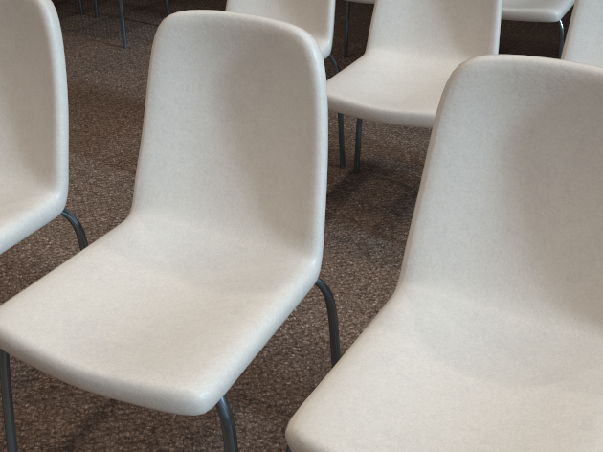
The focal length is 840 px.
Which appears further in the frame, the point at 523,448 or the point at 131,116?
the point at 131,116

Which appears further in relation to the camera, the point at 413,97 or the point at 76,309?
the point at 413,97

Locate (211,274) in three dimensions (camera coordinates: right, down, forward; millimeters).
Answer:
(-169, 89, 1593)

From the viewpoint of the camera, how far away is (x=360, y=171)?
9.87 ft

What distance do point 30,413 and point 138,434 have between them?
261mm

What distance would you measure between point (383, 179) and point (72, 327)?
1694mm

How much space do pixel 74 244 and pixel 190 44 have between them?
1148mm

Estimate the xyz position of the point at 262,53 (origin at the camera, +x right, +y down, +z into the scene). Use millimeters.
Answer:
(-73, -324, 1552)

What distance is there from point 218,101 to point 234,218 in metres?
0.24

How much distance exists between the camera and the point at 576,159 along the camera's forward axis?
1359 mm

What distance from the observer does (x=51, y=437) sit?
1872mm

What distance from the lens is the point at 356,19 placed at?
4760mm

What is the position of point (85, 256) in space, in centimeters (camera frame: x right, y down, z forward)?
(-41, 6, 161)

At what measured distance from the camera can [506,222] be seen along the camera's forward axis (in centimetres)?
145

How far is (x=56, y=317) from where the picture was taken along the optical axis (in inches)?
57.2

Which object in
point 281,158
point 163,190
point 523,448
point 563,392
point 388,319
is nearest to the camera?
point 523,448

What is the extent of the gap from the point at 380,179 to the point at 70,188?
3.52ft

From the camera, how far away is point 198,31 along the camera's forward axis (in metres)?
1.59

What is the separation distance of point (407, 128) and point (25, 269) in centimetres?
160

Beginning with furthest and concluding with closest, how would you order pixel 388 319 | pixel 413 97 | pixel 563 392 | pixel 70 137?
pixel 70 137 > pixel 413 97 > pixel 388 319 > pixel 563 392

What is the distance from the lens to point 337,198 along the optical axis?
2828mm

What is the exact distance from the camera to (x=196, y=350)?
4.47 feet
